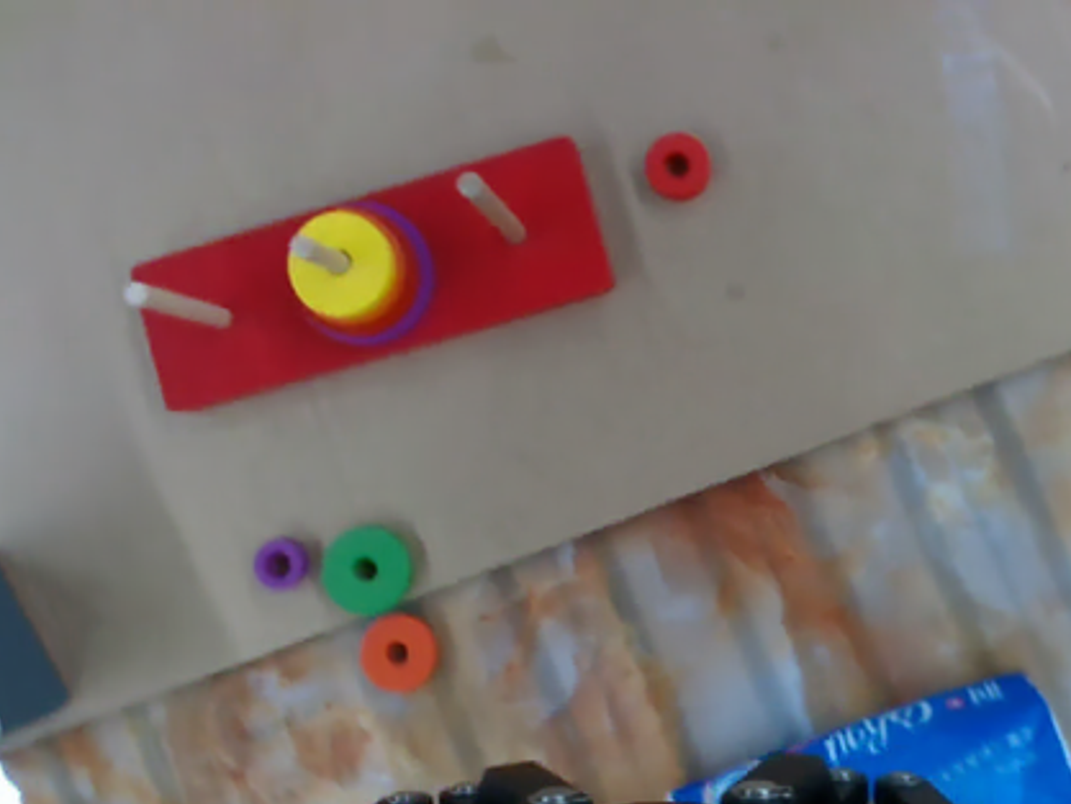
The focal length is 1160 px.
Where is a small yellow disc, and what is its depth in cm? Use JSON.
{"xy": [350, 296], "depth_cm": 40.7}
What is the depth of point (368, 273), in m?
0.407
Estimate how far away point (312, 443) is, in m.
0.452
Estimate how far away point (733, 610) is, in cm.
44.7
